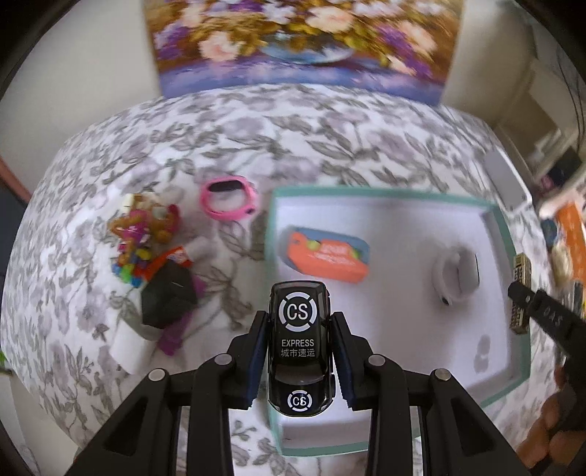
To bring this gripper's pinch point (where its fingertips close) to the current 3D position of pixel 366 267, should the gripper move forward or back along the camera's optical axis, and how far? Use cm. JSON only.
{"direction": "forward", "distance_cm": 5.0}

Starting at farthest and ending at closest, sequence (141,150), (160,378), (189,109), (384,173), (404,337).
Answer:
(189,109) > (141,150) > (384,173) > (404,337) > (160,378)

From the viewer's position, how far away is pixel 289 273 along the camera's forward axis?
20.0cm

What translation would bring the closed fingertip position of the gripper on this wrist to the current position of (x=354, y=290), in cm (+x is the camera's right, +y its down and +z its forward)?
(5.2, -0.5, 6.4)

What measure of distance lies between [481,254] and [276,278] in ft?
0.801

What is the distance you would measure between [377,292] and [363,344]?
117 mm

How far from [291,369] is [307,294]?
0.035m

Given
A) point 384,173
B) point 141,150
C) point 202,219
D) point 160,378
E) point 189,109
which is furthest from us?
point 189,109

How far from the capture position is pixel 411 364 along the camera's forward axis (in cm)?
16.9

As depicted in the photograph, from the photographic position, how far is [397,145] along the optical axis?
0.879 ft

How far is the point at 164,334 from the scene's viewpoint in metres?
0.173

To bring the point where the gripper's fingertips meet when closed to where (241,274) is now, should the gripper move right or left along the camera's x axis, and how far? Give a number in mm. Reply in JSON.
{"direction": "left", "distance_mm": 51}

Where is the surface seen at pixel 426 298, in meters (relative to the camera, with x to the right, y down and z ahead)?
(0.126, 0.040, 0.191)

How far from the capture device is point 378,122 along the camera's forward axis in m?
0.286

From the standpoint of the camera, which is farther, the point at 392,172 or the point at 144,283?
the point at 392,172

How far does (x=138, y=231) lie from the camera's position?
17.2 centimetres

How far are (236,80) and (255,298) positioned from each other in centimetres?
40.9

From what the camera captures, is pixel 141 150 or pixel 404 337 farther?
pixel 141 150

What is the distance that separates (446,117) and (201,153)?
456 mm

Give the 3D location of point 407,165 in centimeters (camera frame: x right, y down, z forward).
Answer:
(14.6, -12.1, 25.4)

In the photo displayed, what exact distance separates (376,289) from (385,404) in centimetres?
15.0

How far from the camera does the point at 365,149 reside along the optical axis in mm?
262

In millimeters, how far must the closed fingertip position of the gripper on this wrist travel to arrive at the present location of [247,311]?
76

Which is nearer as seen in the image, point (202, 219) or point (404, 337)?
point (404, 337)

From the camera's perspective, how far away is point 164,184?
0.807 ft

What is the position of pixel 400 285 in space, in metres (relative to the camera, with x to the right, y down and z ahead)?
(0.098, 0.026, 0.196)

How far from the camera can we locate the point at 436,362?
167 millimetres
